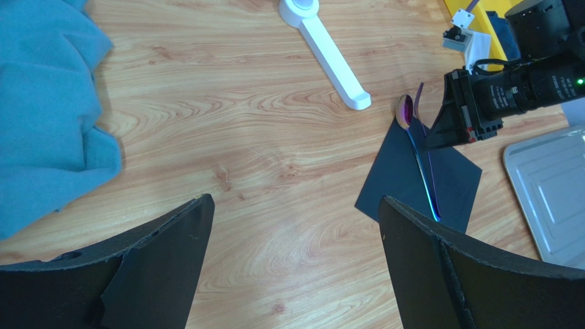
How far does the TCP still need to travel forward to reach the level of the teal cloth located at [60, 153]? A rough figure will do.
=> Close to 105 millimetres.
Is the teal cloth left or right of the robot hand?
=> That's left.
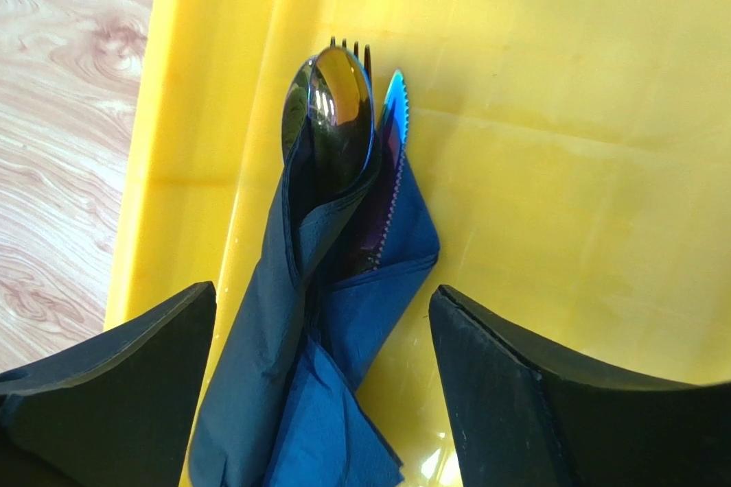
How far does the TCP still need to travel forward to reach the level of the yellow bin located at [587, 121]? A rough figure will do.
=> Close to 61 millimetres.
Is the yellow bin left or right of the robot hand?
=> That's right.
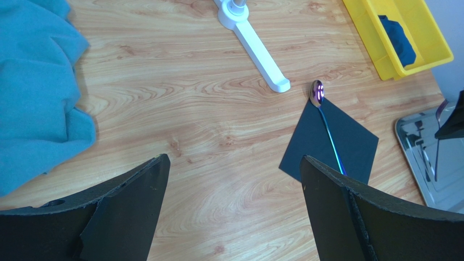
How far does the TCP still need to travel forward to reach the level of the spoon located at [316, 92]? A rough figure will do.
=> Close to 294 millimetres.
Is the teal cloth located at [47, 129] left or right of the robot hand?
=> That's left.
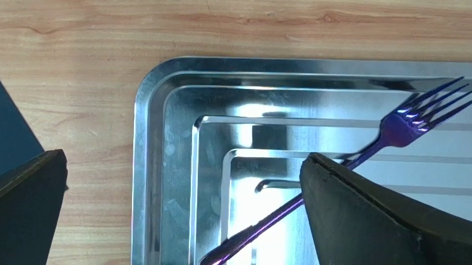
How far does the TCP still need to travel forward to reach the level of the steel tray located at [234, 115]? A rough figure will do.
=> Close to 101 millimetres.
Is the fork left or right of the robot hand?
=> That's right.
